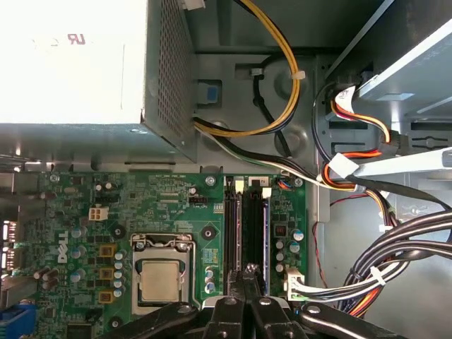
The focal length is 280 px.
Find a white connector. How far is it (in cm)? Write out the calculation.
Pixel: (97, 213)
Endpoints: (89, 213), (107, 213)
Apparent size = 107 - 89 = 18 px
True size ≈ 1.4 cm
Distance = focal length × true size / apparent size = 280 × 1.4 / 18 = 21.8 cm
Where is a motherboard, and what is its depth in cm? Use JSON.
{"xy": [124, 245], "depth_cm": 23.2}
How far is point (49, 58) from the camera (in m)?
0.095
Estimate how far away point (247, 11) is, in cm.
18.4
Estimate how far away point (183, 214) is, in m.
0.234
